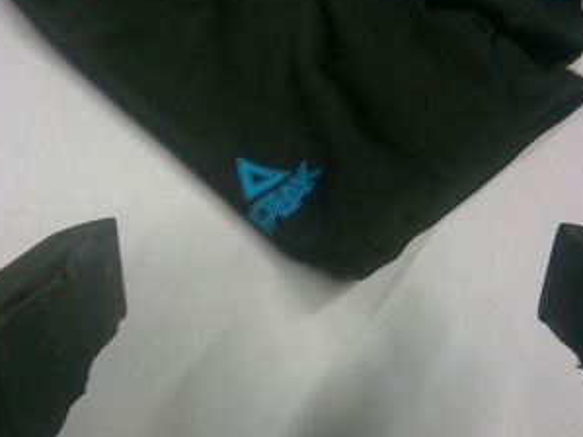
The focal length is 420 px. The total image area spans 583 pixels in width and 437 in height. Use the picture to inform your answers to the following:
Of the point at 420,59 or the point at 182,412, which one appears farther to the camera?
the point at 420,59

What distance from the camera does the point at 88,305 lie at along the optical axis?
0.247 ft

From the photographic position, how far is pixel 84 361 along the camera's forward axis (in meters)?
0.07

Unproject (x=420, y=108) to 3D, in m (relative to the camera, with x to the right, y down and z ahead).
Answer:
(0.060, -0.051, 0.197)

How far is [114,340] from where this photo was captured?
0.403ft

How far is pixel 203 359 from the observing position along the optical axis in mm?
124

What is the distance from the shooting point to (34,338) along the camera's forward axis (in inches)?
2.42

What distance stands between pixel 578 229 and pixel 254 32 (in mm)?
173

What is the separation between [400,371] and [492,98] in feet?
0.49

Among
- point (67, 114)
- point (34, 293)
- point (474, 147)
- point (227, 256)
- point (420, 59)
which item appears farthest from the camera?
point (420, 59)

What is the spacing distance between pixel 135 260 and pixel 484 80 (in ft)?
0.61

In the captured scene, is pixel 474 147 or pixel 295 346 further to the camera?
pixel 474 147

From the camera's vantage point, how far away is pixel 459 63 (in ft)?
0.71

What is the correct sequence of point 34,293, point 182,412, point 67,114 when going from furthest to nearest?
point 67,114, point 182,412, point 34,293

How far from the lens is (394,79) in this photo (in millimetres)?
205

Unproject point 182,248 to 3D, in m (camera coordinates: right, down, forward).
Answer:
(-0.037, 0.010, 0.143)

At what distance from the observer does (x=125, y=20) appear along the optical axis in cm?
19.7

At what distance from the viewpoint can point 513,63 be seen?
226mm

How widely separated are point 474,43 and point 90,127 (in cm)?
19.3

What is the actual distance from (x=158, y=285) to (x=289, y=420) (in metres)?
0.06

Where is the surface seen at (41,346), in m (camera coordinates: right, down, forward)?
(-0.037, 0.019, 0.063)

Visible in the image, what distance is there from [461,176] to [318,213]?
0.07 metres
